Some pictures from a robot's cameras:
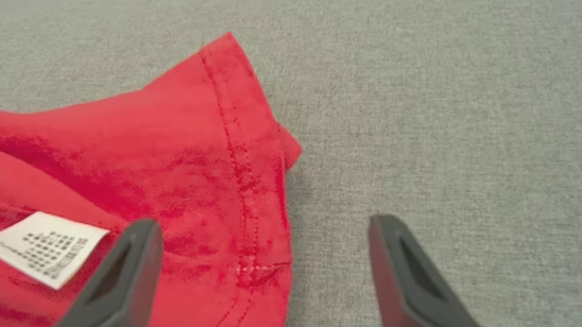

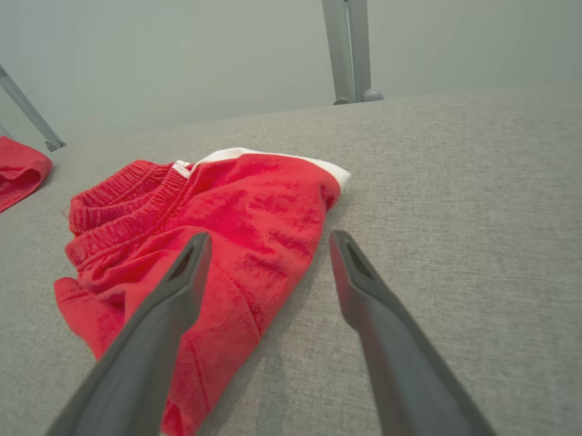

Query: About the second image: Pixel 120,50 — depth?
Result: Somewhere near 0.670 m.
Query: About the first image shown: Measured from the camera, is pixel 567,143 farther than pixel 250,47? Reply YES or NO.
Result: NO
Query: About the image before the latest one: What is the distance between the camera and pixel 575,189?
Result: It's 0.196 m away.
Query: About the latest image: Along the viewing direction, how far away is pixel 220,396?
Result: It's roughly 0.129 m from the lens.
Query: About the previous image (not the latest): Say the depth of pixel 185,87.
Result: Looks like 0.211 m.
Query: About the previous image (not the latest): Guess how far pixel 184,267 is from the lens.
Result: Estimated at 0.162 m.
